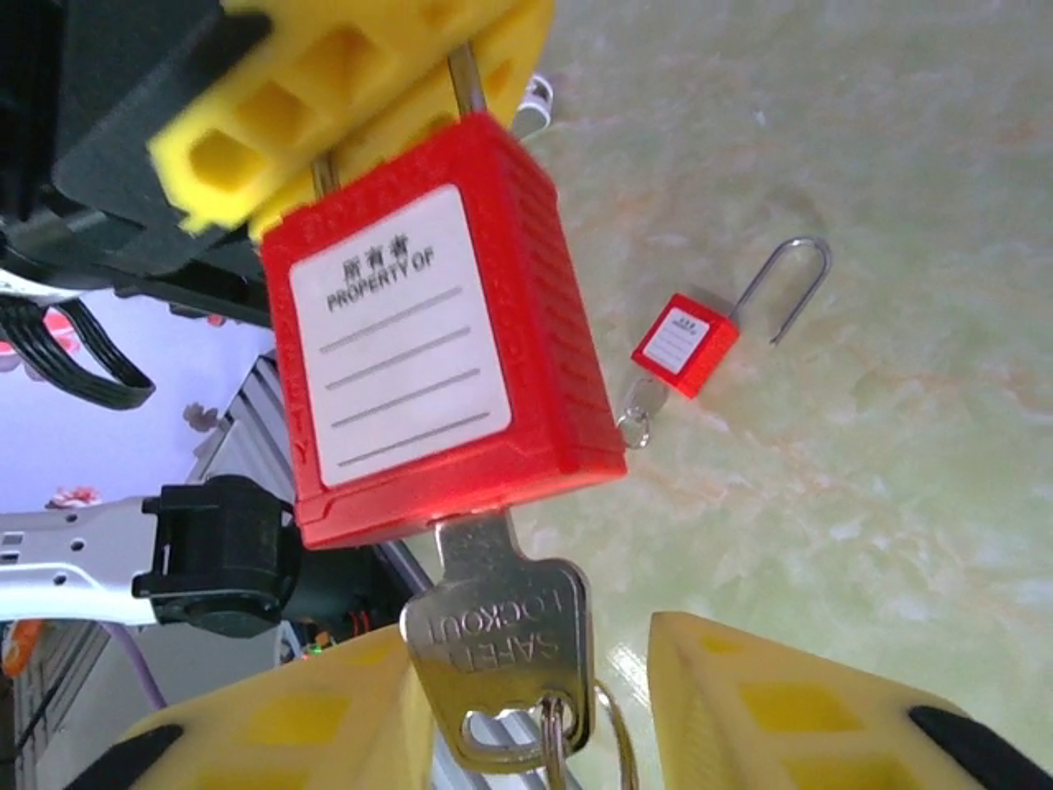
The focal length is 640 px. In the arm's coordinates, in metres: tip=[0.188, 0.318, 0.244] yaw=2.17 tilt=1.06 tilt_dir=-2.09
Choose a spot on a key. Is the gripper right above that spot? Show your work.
Key: pixel (494, 634)
Spot straight below the gripper: (543, 647)
Offset right in the picture ~ 0.001 m
Offset up in the picture ~ 0.001 m
Picture right, in the arm's axes = (cos(yaw), sin(yaw)) = (cos(2.17), sin(2.17)) = (-0.564, 0.826)
Picture up, in the arm's axes = (-sin(yaw), cos(yaw)) = (-0.826, -0.564)
Move = offset right * picture right + offset up * picture up = 0.001 * (-0.564, 0.826) + 0.001 * (-0.826, -0.564) = (-0.001, 0.000) m
Goal = tip + move = (0.188, 0.318) + (-0.001, 0.000) = (0.187, 0.318) m
Length of the move = sqrt((-0.001)**2 + 0.000**2) = 0.001 m
Lined up (within 0.02 m)? 0.001 < 0.02, so yes
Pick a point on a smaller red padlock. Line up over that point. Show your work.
Smaller red padlock: pixel (683, 343)
Spot straight below the gripper: (543, 647)
Offset right in the picture ~ -0.057 m, after correcting for the viewing angle (in raw pixels, the point is right of the landing spot)
Offset up in the picture ~ 0.167 m
Picture right, in the arm's axes = (cos(yaw), sin(yaw)) = (cos(2.17), sin(2.17)) = (-0.564, 0.826)
Picture up, in the arm's axes = (-sin(yaw), cos(yaw)) = (-0.826, -0.564)
Move = offset right * picture right + offset up * picture up = -0.057 * (-0.564, 0.826) + 0.167 * (-0.826, -0.564) = (-0.106, -0.141) m
Goal = tip + move = (0.188, 0.318) + (-0.106, -0.141) = (0.082, 0.177) m
Length of the move = sqrt((-0.106)**2 + (-0.141)**2) = 0.176 m
Lined up to begin with (within 0.02 m)? 0.176 >= 0.02, so no
